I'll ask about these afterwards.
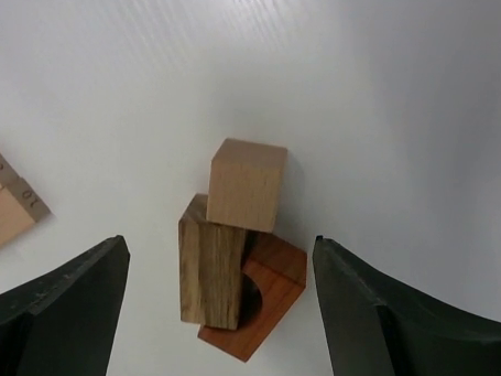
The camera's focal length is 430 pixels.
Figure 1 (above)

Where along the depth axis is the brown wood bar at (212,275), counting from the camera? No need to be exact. 8 inches.
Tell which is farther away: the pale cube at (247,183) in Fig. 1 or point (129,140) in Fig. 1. Point (129,140) in Fig. 1.
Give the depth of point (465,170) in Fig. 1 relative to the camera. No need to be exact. 8 inches.
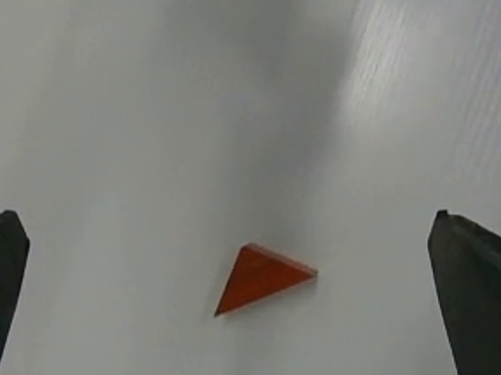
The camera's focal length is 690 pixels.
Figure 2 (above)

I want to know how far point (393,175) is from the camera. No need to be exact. 15 inches.
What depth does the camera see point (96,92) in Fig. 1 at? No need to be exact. 8 inches.
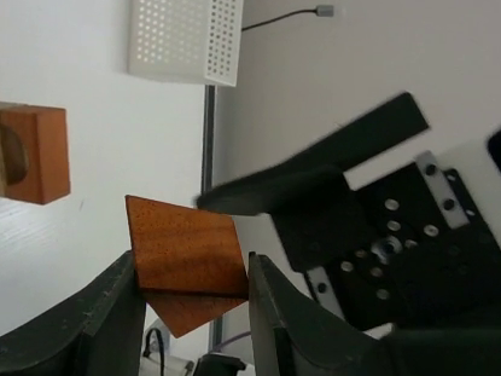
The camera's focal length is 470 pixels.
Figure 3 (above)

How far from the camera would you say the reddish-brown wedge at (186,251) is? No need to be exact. 6 inches.
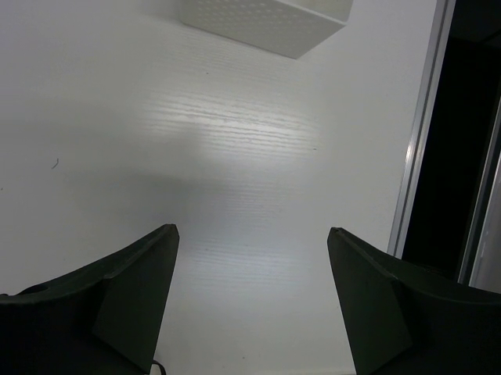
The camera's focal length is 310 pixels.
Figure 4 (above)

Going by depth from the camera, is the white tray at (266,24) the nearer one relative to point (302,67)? Yes.
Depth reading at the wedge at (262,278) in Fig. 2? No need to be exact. 14 inches.
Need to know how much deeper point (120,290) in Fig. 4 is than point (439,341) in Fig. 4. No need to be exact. 1 inch.
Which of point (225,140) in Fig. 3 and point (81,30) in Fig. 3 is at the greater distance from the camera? Point (225,140) in Fig. 3.
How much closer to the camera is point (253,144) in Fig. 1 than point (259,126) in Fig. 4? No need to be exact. 4 inches.
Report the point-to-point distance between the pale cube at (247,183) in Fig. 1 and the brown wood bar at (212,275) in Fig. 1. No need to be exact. 2 inches.
